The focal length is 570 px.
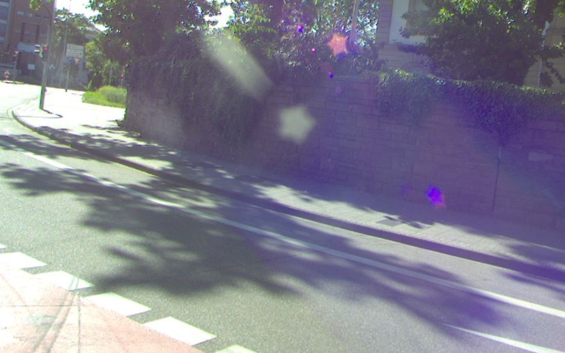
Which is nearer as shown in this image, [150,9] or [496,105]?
[496,105]

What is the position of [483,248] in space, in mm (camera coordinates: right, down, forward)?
(2913, 1017, 8038)

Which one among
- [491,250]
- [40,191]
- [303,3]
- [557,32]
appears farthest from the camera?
[557,32]

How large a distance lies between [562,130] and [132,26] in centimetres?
1814

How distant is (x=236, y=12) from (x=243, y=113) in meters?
13.7

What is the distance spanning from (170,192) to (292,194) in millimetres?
2261

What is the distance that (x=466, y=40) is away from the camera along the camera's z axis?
1387 cm

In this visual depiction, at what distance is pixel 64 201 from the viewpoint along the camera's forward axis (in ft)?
28.0

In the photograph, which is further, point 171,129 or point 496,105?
point 171,129

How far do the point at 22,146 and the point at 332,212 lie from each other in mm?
8622

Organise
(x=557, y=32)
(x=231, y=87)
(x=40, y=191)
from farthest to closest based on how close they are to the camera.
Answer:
(x=557, y=32), (x=231, y=87), (x=40, y=191)

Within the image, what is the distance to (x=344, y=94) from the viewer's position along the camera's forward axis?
12.6m

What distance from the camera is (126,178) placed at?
1171cm

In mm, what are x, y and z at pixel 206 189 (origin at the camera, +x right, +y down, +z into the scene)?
(-1456, 223, 11477)

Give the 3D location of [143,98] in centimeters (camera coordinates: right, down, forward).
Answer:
(-482, -269, 2081)

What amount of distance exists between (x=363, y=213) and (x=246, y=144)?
543 cm

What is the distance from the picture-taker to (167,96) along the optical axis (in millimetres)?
18174

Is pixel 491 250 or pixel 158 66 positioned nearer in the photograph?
pixel 491 250

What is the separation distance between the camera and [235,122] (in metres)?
14.7

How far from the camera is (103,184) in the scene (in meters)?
10.5

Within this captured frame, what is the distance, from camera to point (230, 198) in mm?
10933

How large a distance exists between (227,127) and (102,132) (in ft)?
22.9

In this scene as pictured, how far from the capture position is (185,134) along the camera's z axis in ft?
55.9
